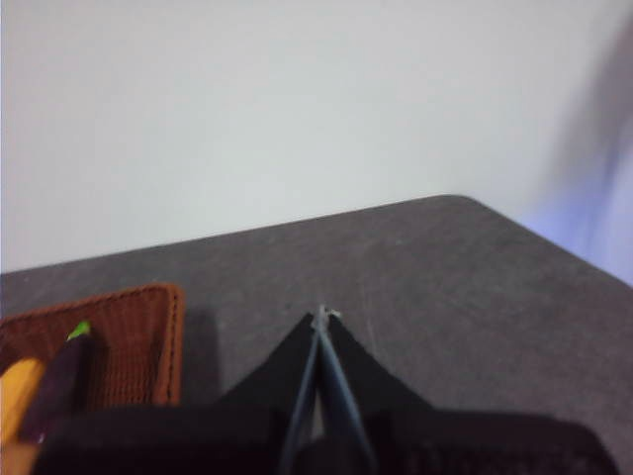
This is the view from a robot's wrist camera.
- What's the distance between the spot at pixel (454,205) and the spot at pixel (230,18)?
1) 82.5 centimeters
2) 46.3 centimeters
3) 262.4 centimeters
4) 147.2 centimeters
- 2)
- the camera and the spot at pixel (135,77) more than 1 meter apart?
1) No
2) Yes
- 1)
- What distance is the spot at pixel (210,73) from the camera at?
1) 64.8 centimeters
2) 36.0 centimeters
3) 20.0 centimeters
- 1)
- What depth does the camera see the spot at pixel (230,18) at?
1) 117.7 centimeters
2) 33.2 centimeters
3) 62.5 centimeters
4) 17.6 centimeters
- 3)
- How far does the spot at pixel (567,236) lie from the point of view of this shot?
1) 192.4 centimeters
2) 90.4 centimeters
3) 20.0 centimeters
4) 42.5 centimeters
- 2)
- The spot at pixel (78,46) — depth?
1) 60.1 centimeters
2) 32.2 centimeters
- 1)
